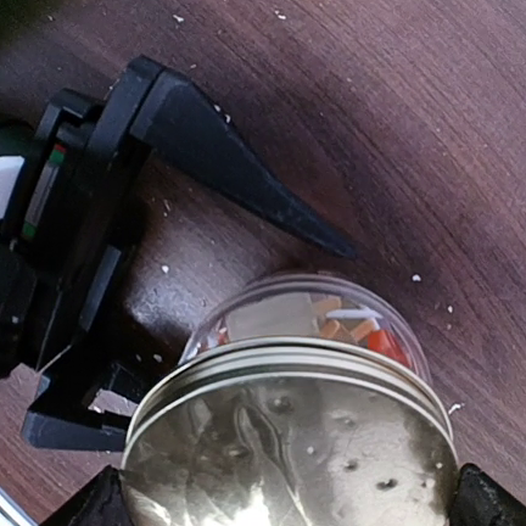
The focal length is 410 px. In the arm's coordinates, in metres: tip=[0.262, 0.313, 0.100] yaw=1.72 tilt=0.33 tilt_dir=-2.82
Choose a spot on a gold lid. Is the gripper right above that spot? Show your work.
Gold lid: pixel (284, 452)
Where the gripper would land: (290, 494)
Gap right in the picture ~ 0.000 m
Gap up in the picture ~ 0.019 m
Picture right, in the arm's axes = (cos(yaw), sin(yaw)) = (cos(1.72), sin(1.72)) = (-0.149, 0.989)
Picture up, in the arm's axes = (-sin(yaw), cos(yaw)) = (-0.989, -0.149)
Move = gap right * picture right + gap up * picture up = 0.000 * (-0.149, 0.989) + 0.019 * (-0.989, -0.149) = (-0.019, -0.003) m
Target = tip + move = (0.262, 0.313) + (-0.019, -0.003) = (0.243, 0.310) m
Distance to move = sqrt((-0.019)**2 + (-0.003)**2) = 0.019 m
Lined up (within 0.02 m)? 0.019 < 0.02, so yes
